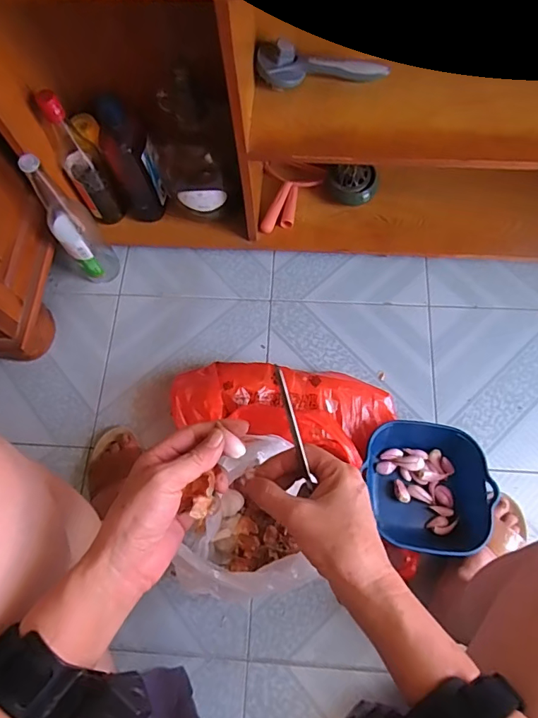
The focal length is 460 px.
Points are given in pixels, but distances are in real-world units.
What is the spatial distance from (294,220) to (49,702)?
31.12 inches

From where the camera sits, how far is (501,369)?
2.729 ft

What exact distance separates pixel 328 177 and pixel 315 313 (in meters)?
0.255

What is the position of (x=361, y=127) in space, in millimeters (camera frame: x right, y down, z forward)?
(137, -341, 683)

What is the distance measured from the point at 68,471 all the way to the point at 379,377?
565mm

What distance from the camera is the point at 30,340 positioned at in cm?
77.0

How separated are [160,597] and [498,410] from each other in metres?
0.633

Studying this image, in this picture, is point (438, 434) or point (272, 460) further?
point (438, 434)

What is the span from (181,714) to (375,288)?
71.8cm

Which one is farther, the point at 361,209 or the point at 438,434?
the point at 361,209

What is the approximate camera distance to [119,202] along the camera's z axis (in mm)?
911

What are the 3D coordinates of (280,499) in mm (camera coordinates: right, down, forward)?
(8, 102, 336)

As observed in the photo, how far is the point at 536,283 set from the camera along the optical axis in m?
0.876

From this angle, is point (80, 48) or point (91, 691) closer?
point (91, 691)

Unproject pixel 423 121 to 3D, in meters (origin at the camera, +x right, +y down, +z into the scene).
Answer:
(0.223, -0.343, 0.670)

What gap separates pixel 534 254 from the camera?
35.78 inches

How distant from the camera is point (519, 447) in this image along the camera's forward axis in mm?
779

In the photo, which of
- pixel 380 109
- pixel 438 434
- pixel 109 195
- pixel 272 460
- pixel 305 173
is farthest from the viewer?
pixel 305 173

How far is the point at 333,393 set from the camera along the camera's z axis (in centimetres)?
74.6

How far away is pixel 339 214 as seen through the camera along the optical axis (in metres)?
0.885

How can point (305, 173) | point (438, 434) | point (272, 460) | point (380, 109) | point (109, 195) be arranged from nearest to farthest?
point (272, 460)
point (380, 109)
point (438, 434)
point (109, 195)
point (305, 173)

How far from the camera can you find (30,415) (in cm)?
82.7

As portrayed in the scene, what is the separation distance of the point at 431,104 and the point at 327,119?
15.0cm
